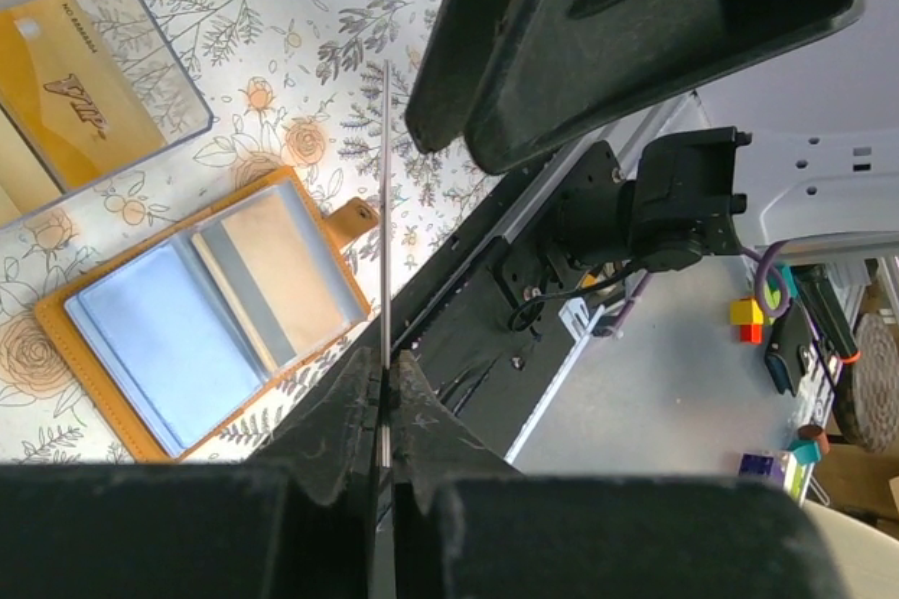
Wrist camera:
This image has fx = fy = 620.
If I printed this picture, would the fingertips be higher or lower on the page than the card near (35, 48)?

lower

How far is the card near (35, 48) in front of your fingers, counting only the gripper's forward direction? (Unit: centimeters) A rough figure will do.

about 18 centimeters

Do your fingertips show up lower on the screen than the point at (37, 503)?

no

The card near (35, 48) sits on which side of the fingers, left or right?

left

